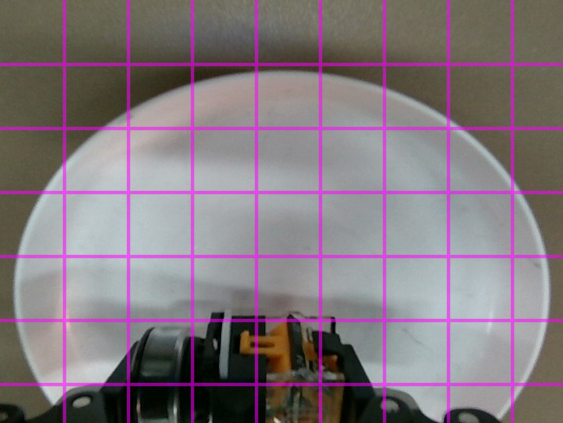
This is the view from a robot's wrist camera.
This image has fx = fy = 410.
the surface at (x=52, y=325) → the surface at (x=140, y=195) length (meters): 0.06
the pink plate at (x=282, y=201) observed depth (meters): 0.14
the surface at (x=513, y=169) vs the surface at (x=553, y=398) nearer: surface at (x=513, y=169)
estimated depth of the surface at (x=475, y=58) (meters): 0.13
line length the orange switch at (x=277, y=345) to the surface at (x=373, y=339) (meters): 0.05
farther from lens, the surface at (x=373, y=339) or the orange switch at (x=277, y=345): surface at (x=373, y=339)
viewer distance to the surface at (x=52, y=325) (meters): 0.15
